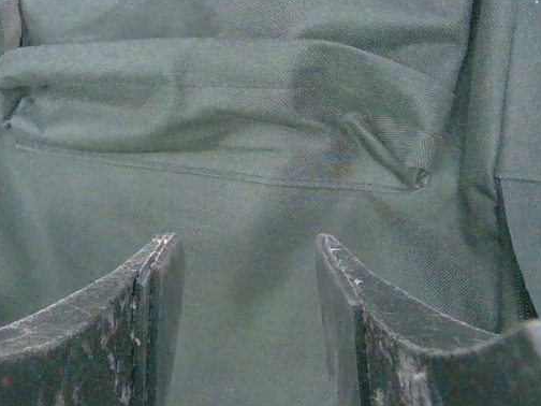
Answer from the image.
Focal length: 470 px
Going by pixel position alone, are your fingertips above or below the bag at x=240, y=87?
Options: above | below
below

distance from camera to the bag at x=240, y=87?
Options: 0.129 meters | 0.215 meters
0.215 meters

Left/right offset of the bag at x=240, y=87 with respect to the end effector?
left: 0.006 meters

